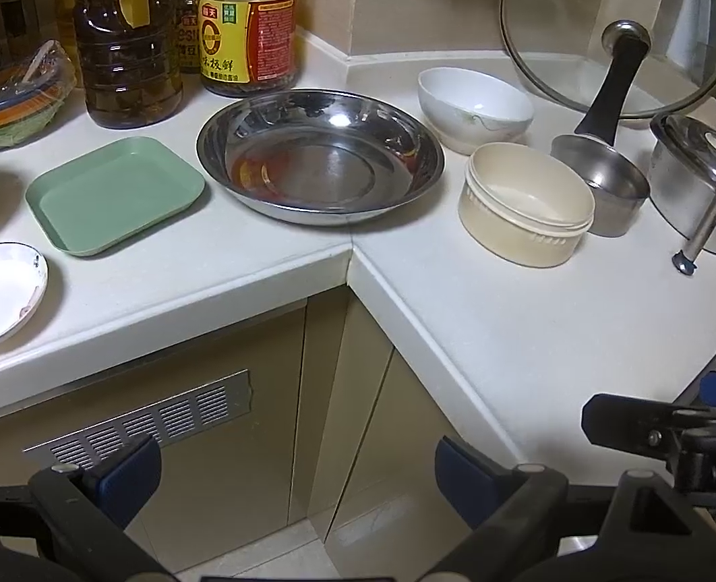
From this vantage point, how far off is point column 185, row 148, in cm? 45.7 centimetres.
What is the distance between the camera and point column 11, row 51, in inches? 19.3 inches.
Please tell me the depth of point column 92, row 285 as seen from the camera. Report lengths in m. 0.324 metres.
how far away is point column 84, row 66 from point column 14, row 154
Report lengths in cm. 12.2 centimetres.
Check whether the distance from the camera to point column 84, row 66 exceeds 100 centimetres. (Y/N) N.
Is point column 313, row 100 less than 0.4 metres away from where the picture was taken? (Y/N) N.
